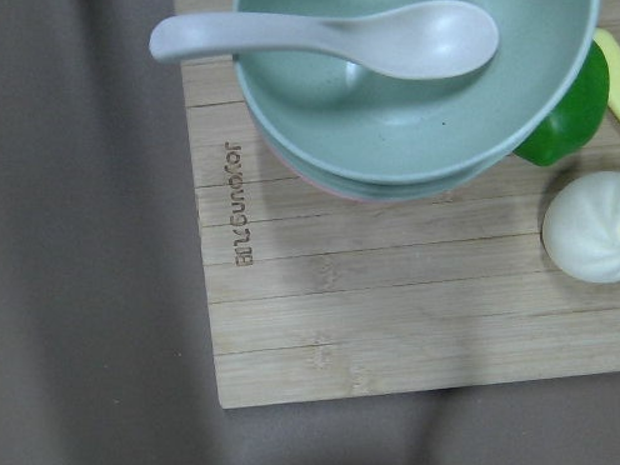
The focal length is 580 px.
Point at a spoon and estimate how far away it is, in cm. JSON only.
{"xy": [435, 38], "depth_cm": 25.2}
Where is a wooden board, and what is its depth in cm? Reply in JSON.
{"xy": [435, 293], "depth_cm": 33.3}
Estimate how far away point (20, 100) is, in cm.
34.3
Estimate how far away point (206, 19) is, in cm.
22.1
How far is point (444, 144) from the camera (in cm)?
25.1
